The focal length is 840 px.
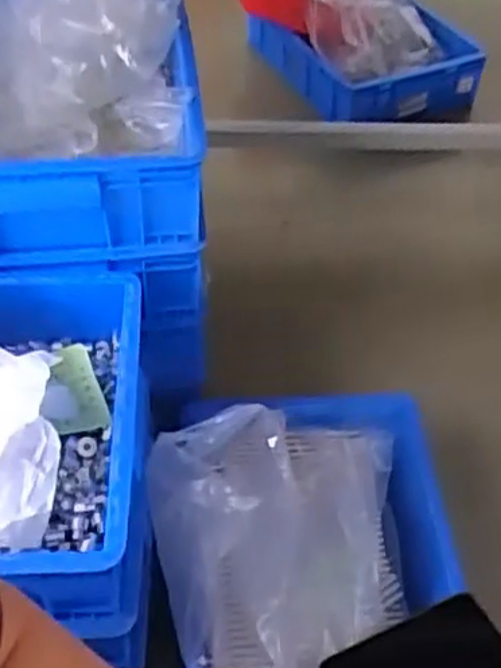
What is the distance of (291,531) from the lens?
31.30 inches

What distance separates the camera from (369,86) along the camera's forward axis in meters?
1.470

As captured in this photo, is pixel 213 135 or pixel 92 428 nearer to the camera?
pixel 92 428

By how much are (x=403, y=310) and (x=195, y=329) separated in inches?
25.48

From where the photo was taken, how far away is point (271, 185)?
1299mm

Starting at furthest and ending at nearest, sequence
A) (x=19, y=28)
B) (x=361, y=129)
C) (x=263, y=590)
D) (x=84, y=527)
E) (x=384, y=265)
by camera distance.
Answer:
(x=384, y=265)
(x=361, y=129)
(x=19, y=28)
(x=263, y=590)
(x=84, y=527)

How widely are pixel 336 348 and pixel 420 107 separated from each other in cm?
48.2

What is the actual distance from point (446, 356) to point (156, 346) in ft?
2.457

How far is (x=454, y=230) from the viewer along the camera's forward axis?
4.504 feet

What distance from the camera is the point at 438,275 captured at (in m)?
1.409

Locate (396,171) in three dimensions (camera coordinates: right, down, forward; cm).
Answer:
(22.6, -25.1, 129.8)

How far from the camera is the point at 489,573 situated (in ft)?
3.054

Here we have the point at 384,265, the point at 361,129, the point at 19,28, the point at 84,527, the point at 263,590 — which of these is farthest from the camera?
the point at 384,265

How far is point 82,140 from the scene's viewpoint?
2.570ft

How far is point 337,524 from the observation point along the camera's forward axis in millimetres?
784

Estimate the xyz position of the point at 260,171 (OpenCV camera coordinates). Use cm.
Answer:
(1.6, -24.9, 128.4)

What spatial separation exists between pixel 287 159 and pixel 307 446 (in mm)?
506

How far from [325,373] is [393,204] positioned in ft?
1.093

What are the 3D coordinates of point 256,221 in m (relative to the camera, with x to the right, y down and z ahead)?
(0.010, -0.179, 1.335)

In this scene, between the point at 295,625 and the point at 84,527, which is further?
the point at 295,625

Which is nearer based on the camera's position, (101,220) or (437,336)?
(101,220)

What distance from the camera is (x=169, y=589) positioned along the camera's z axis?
0.746 meters

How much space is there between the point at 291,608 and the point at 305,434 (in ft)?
0.719
